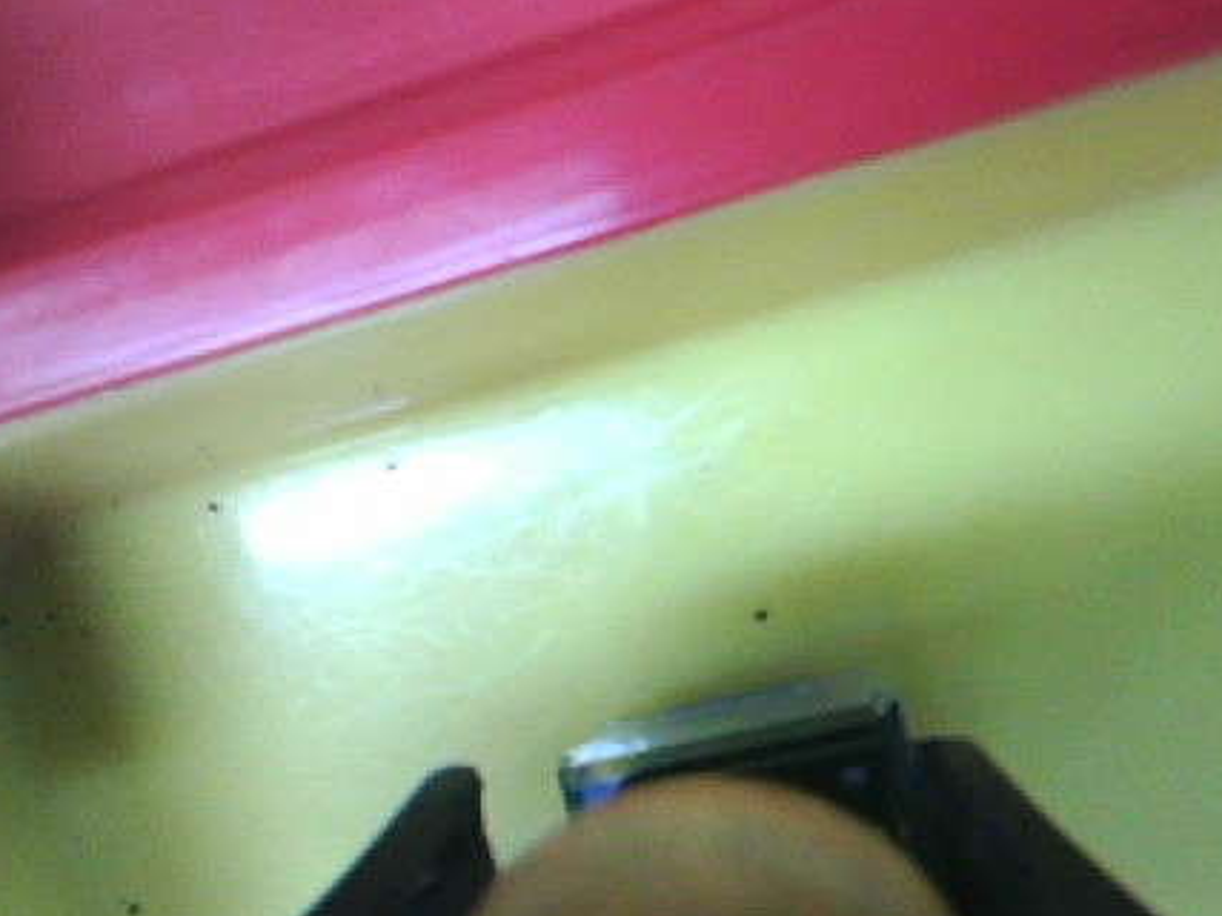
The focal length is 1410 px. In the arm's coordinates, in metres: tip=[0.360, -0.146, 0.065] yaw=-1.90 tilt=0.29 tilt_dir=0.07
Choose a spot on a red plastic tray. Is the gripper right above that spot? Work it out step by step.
Red plastic tray: pixel (147, 101)
Going straight down, the gripper lands at: (725, 869)
Gap right in the image ≈ -0.069 m
Gap up in the image ≈ 0.072 m
Image right, in the arm's axes = (cos(yaw), sin(yaw)) = (cos(-1.90), sin(-1.90)) = (-0.323, -0.946)
Image up, in the arm's axes = (-sin(yaw), cos(yaw)) = (0.946, -0.323)
Move = gap right × image right + gap up × image up = -0.069 × (-0.323, -0.946) + 0.072 × (0.946, -0.323) = (0.090, 0.042) m
Target = tip + move = (0.360, -0.146) + (0.090, 0.042) = (0.450, -0.104) m
Length of the move = √(0.090² + 0.042²) = 0.099 m
Lined up (within 0.02 m)? 0.099 ≥ 0.02, so no
